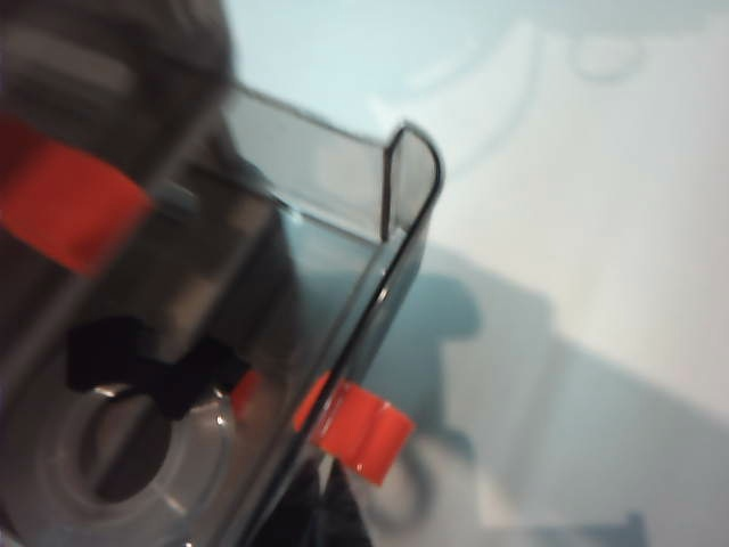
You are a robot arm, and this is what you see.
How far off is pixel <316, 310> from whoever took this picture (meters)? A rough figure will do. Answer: About 0.21 m.
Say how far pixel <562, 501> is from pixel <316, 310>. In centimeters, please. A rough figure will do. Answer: About 11 cm.
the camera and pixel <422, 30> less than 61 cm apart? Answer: Yes.
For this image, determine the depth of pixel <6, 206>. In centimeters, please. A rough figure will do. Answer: About 7 cm.
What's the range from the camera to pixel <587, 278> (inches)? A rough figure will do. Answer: About 8 in.
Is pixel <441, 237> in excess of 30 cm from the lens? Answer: No.
